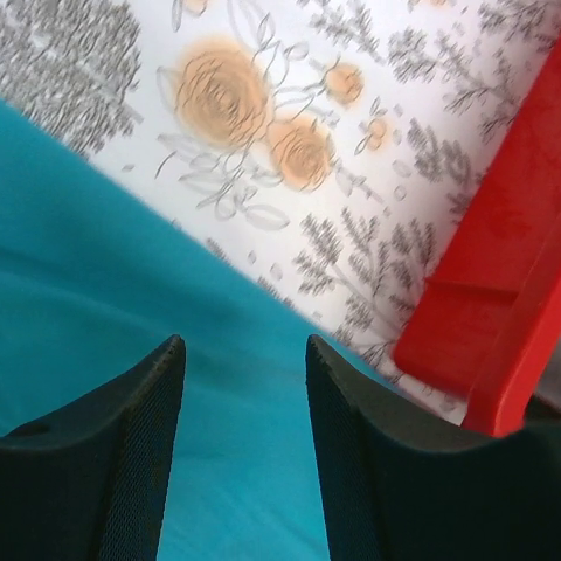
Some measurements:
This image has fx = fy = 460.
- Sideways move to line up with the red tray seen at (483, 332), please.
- right: 9.4 centimetres
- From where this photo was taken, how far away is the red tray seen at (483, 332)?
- approx. 18.0 centimetres
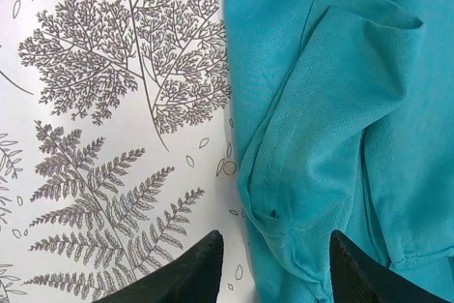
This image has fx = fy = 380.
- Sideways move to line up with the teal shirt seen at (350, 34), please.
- right: 3.8 centimetres
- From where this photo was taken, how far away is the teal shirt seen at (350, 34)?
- approx. 19.5 centimetres
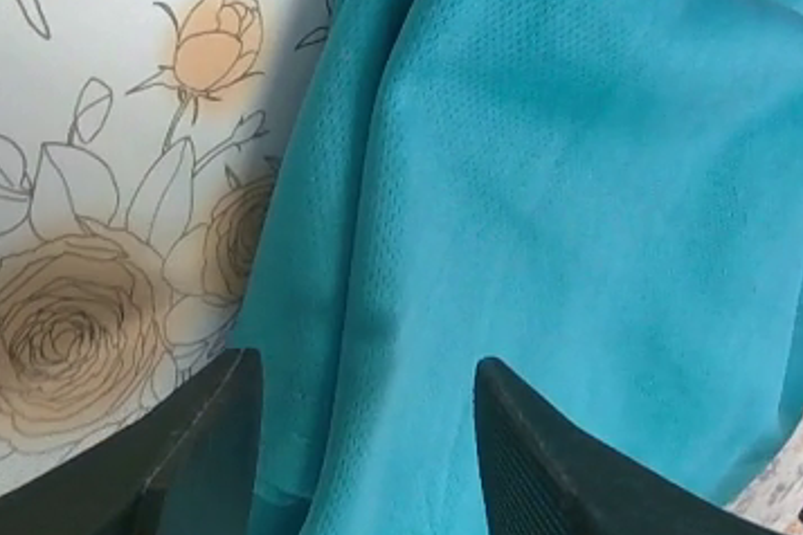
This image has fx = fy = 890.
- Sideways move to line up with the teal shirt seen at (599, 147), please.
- right: 5.1 centimetres
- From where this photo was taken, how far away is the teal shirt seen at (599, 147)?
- approx. 19.4 centimetres
